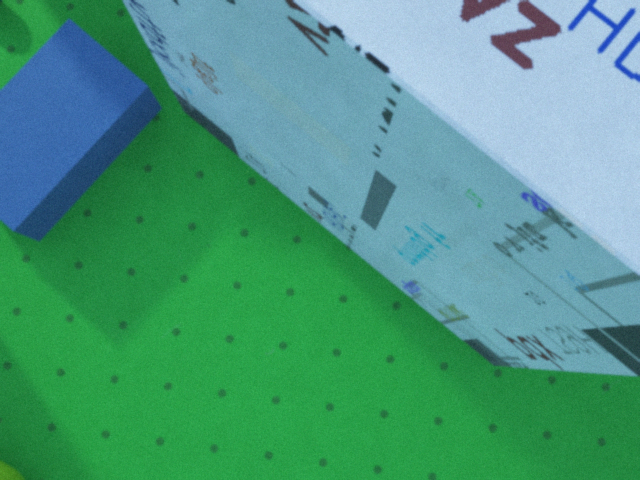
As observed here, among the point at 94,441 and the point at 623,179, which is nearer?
the point at 623,179

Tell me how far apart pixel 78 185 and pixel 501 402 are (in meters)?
0.192

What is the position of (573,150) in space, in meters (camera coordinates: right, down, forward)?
(0.040, -0.014, 0.132)

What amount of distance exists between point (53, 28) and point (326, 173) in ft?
0.580

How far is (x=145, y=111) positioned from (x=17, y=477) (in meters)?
0.148

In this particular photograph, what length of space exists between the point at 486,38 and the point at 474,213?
0.140 ft

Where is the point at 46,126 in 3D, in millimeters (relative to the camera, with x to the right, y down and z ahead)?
(-105, -44, 319)

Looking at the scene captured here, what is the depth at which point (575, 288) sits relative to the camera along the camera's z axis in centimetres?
16.2

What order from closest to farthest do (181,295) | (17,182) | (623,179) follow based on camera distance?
(623,179)
(17,182)
(181,295)

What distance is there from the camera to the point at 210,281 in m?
0.341

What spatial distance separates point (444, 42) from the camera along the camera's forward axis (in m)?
0.135

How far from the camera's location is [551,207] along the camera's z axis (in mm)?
133

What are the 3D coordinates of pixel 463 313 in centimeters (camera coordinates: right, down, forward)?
(4.8, 2.5, 28.0)

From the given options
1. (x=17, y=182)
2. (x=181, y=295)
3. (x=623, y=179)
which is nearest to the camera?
(x=623, y=179)

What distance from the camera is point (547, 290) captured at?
178 mm

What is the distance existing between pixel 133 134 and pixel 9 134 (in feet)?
0.162

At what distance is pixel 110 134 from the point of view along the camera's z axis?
325mm

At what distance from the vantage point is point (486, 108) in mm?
133

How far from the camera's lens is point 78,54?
32.3cm

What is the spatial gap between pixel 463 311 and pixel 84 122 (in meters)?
0.160

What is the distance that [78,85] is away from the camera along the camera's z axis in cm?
32.1

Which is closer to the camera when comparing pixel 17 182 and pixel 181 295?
pixel 17 182
